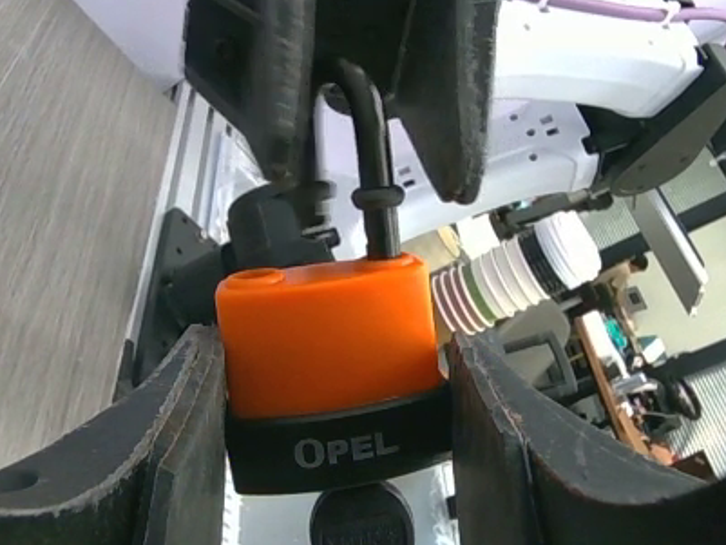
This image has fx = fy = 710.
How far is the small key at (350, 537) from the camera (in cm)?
14.8
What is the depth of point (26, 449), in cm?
38.5
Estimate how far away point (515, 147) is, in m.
0.481
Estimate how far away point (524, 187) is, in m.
0.485
